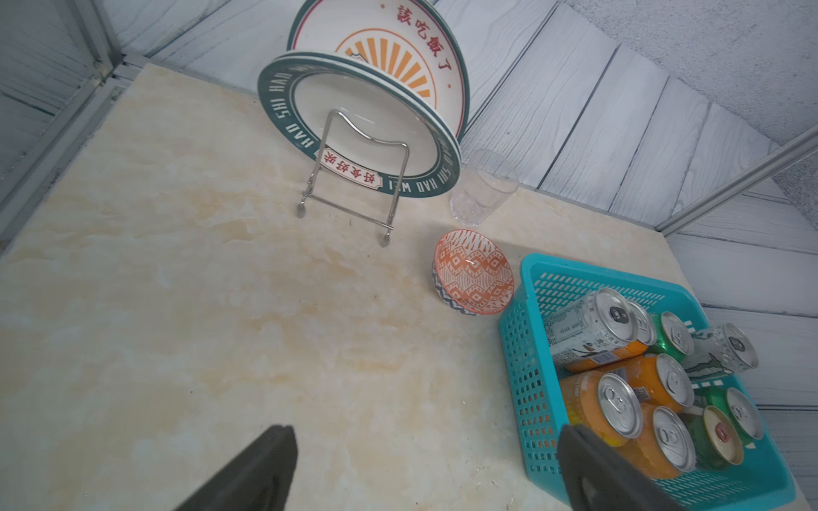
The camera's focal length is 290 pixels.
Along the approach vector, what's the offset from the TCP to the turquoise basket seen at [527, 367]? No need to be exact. Approximately 18 centimetres
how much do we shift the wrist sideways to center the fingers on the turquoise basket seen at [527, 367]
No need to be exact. Right by 12 centimetres
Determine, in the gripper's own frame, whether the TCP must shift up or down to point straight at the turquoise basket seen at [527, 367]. Down
